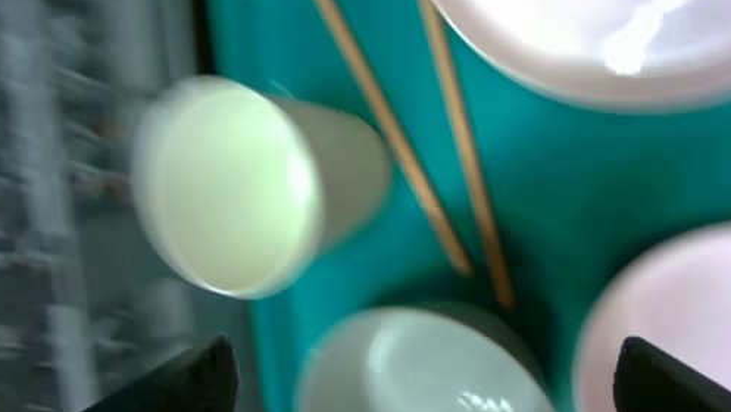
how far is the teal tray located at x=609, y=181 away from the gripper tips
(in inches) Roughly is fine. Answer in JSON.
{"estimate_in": 6}

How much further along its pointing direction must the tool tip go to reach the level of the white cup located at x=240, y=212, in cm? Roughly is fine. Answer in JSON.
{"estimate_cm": 10}

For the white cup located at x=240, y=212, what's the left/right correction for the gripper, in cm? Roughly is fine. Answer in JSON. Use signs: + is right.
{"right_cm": -8}

